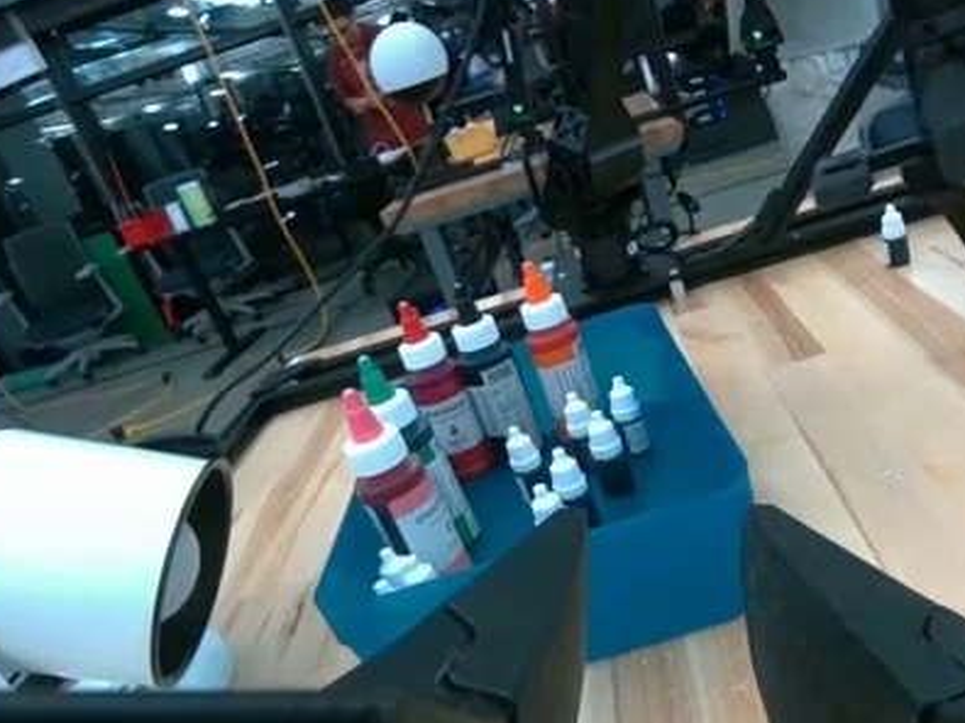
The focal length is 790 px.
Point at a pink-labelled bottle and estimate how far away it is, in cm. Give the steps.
Location: (399, 494)
Endpoints: (365, 504), (424, 469)
Size in the image = sqrt((424 - 365)**2 + (504 - 469)**2) = 69 px
Physical size ~ 3.2 cm
Depth = focal length * physical size / size in the image = 790 * 3.2 / 69 = 36.6 cm
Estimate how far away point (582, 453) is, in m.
0.46
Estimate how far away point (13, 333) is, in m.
3.76
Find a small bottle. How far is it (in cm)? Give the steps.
Location: (609, 462)
Endpoints: (591, 413), (621, 493)
Size in the image = sqrt((621 - 591)**2 + (493 - 413)**2) = 85 px
Physical size ~ 5.0 cm
Depth = focal length * physical size / size in the image = 790 * 5.0 / 85 = 46.5 cm
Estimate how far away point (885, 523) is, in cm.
36.7
